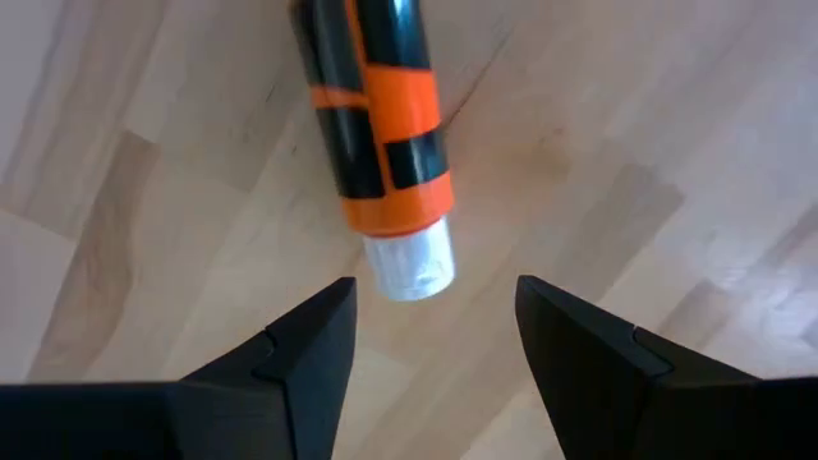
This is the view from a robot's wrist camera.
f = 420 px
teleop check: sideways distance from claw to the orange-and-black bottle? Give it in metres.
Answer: Left: 0.018 meters
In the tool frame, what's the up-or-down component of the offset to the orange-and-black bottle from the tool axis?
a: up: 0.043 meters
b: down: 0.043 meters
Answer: a: up: 0.043 meters
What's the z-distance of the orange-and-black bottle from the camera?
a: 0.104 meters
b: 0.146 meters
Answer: a: 0.104 meters
